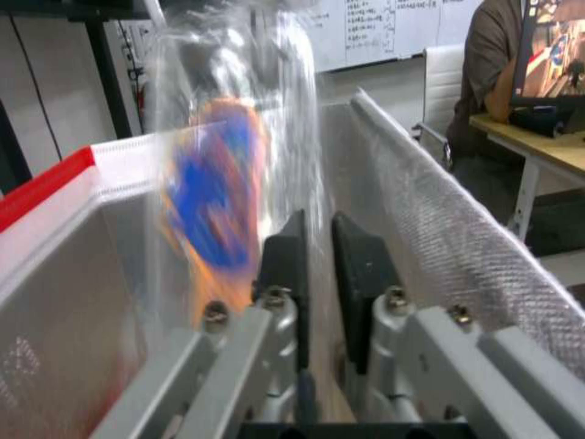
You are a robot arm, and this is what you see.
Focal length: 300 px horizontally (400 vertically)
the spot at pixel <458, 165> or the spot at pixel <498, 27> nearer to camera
spot at pixel <498, 27>
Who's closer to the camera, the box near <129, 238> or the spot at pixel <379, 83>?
box near <129, 238>
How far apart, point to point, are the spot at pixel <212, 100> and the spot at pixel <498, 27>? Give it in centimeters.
134.2
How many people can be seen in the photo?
One person is partly visible in the photo.
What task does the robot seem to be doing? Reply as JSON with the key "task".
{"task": "moving a clear plastic package into or out of a bin"}
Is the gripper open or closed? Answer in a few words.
Slightly open, nearly closed.
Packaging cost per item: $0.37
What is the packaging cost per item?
The packaging cost is $0.37 per item.
